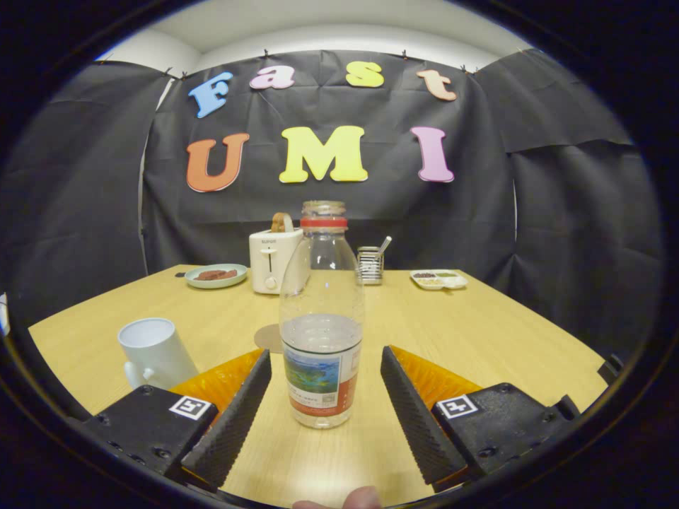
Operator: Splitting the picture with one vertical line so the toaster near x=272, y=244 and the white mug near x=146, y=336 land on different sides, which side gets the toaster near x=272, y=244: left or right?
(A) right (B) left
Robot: A
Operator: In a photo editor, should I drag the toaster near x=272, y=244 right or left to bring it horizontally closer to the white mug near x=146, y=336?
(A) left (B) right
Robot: A
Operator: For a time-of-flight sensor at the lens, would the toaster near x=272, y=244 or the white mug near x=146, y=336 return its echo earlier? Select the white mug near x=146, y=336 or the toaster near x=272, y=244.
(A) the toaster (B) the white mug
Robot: B
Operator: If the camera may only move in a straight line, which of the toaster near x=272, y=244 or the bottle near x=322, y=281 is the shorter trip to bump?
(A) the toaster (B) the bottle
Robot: B
